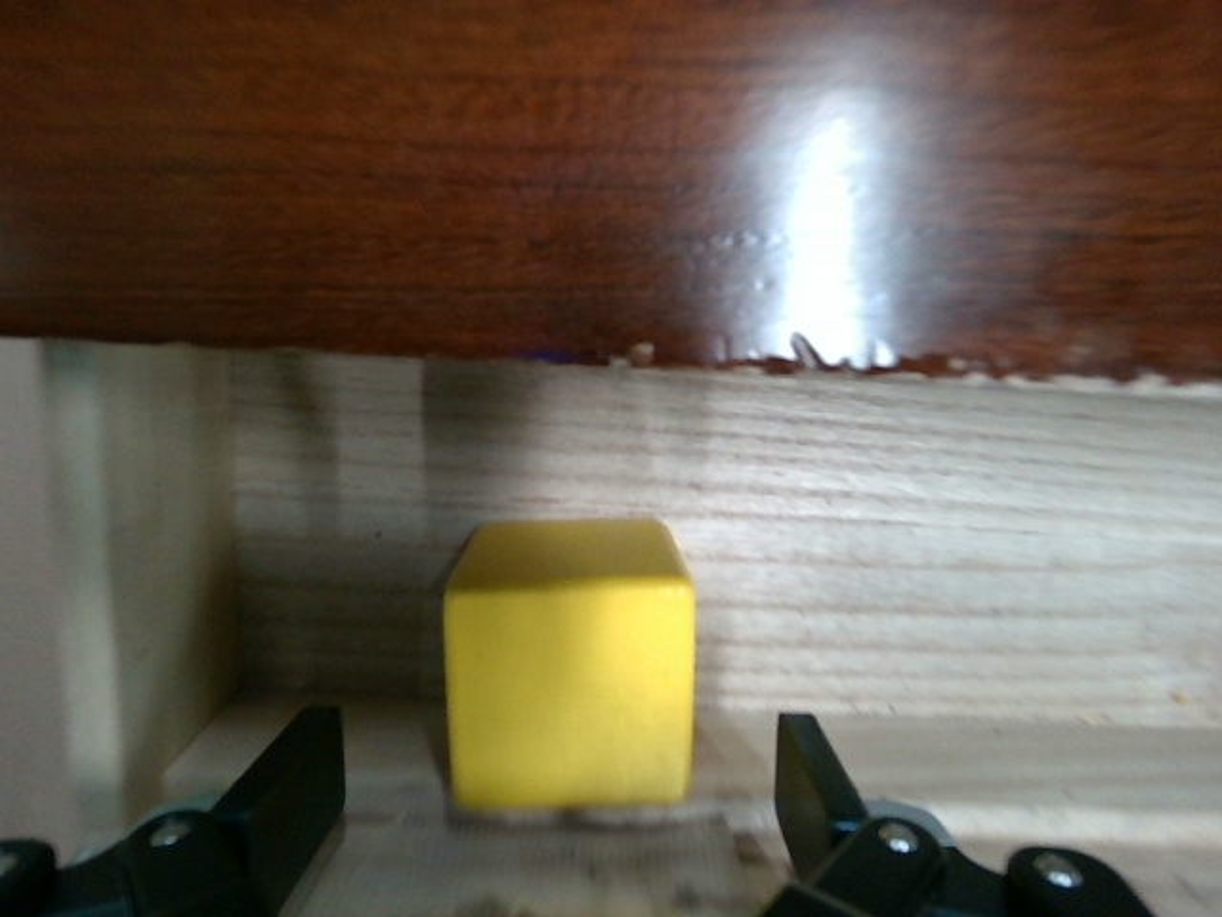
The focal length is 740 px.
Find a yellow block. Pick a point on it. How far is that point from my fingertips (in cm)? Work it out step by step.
Where the fingertips would meet: pixel (567, 730), depth: about 16.4 cm
Yellow block: pixel (569, 616), depth: about 14.2 cm
Forward = object depth - fingertip depth = 14.2 - 16.4 = -2.2 cm
Right of the fingertips: about 0.2 cm
Down from the fingertips: about -3.0 cm
Total distance = sqrt(forward^2 + right^2 + down^2) = sqrt((-2.2)^2 + 0.2^2 + (-3.0)^2) = 3.7 cm
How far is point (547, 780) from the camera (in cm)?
14.8
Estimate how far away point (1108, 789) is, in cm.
17.5
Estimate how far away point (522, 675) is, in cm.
14.3
